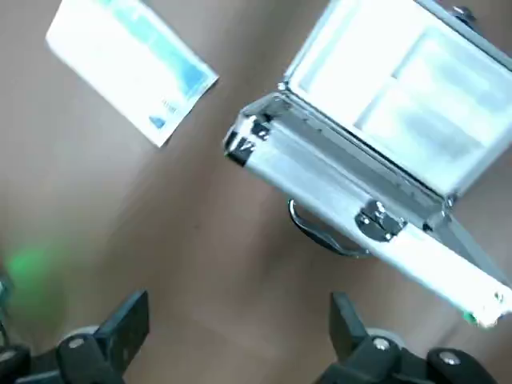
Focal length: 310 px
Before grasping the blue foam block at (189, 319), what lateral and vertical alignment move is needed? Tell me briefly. This image doesn't seem to have a blue foam block in it.
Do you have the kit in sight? yep
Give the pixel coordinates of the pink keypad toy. This photo doesn't show any pink keypad toy.
